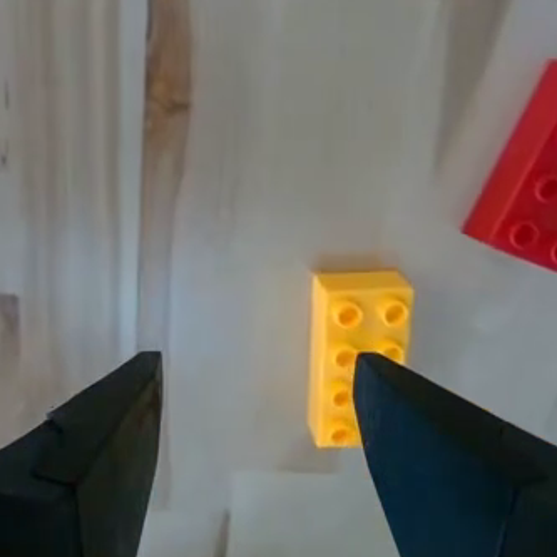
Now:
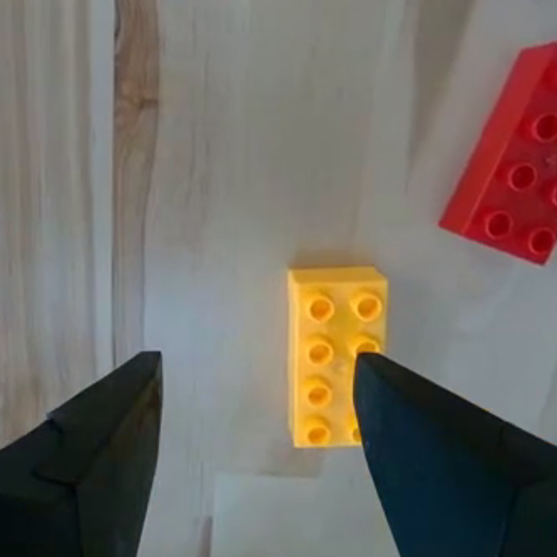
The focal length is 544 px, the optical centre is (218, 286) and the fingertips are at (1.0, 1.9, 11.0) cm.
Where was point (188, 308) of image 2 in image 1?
[212, 311]
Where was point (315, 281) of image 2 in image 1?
[344, 289]
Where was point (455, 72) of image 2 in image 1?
[483, 81]
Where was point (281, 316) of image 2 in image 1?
[304, 320]
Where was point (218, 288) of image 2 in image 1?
[242, 292]
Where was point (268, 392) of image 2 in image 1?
[289, 394]
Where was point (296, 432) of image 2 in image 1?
[320, 432]
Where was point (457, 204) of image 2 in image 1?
[482, 213]
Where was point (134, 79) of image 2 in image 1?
[166, 82]
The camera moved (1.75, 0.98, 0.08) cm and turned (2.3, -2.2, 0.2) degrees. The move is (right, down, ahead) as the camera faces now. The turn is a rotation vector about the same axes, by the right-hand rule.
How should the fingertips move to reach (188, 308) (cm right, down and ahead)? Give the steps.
Match in image 1: (212, 311)
Lens distortion: small
Corrected for the turn = (212, 311) rotated by (-2.3, 2.2, -0.2) degrees = (233, 333)
Shift in x = 233 − 188 = 45 px
Pixels from centre = 233 − 218 = 15 px
Depth = (focal length × move right − pixels from centre × move ahead) / shift = (544 × 1.75 − 15 × 0.08) / 45 = (952 − 1.2) / 45 = 950.8 / 45 = 21.1 cm
Right of the camera = (x − centre x) × depth / focal length = (188 − 218) × 21.1 / 544 = -1.2 cm
Down from the camera = (y − centre y) × depth / focal length = (308 − 286) × 21.1 / 544 = 0.9 cm
Offset = (right, down, depth) − fingertips = (-1.2, 0.9, 21.1) − (1.0, 1.9, 11.0) = (-2.2, -1.0, 10.1) cm
Between the fingers? no
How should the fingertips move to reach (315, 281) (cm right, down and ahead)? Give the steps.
Match in image 1: (344, 289)
Lens distortion: small
Corrected for the turn = (344, 289) rotated by (-2.3, 2.2, -0.2) degrees = (366, 311)
Shift in x = 366 − 315 = 51 px
Pixels from centre = 366 − 218 = 148 px
Depth = (focal length × move right − pixels from centre × move ahead) / shift = (544 × 1.75 − 148 × 0.08) / 51 = (952 − 11.84) / 51 = 940.16 / 51 = 18.4 cm
Right of the camera = (x − centre x) × depth / focal length = (315 − 218) × 18.4 / 544 = 3.3 cm
Down from the camera = (y − centre y) × depth / focal length = (281 − 286) × 18.4 / 544 = -0.2 cm
Offset = (right, down, depth) − fingertips = (3.3, -0.2, 18.4) − (1.0, 1.9, 11.0) = (2.3, -2.1, 7.4) cm
Between the fingers? no
